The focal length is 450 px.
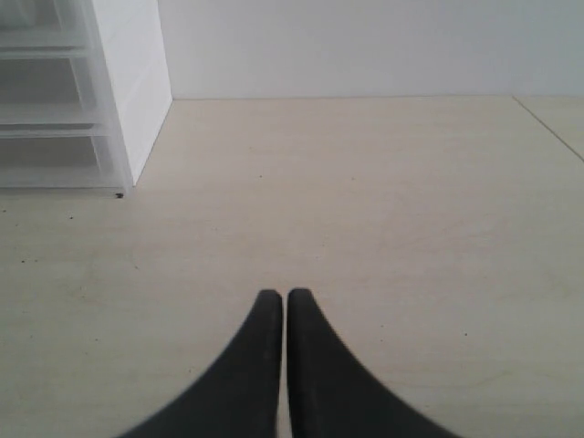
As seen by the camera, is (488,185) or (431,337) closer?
(431,337)

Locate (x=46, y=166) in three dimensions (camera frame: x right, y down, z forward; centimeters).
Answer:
(-25.1, -3.5, 46.7)

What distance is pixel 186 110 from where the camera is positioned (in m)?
0.64

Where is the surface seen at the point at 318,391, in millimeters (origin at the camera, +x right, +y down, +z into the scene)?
(4, 30, 71)

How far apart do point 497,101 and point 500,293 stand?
16.04 inches

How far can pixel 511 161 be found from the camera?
1.726ft

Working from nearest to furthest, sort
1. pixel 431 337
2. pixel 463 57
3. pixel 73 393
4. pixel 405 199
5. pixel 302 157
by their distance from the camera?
pixel 73 393
pixel 431 337
pixel 405 199
pixel 302 157
pixel 463 57

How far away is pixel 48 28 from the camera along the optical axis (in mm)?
385

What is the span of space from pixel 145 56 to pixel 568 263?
48.0 centimetres

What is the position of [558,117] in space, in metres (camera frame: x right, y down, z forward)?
(0.372, -0.115, 0.630)

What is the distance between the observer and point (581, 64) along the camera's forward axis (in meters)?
0.65

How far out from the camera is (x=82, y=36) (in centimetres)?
38.2

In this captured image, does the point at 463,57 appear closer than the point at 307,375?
No

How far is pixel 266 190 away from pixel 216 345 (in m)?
0.20

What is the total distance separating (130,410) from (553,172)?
1.579 ft

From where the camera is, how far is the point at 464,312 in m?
0.34

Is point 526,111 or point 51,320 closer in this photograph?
point 51,320

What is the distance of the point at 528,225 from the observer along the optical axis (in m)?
0.43

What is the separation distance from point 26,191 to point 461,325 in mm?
434

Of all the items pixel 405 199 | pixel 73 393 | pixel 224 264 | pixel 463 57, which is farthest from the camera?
pixel 463 57

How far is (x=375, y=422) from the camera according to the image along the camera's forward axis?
0.06m

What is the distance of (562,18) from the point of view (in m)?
0.61

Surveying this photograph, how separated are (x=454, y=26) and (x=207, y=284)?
1.602 feet
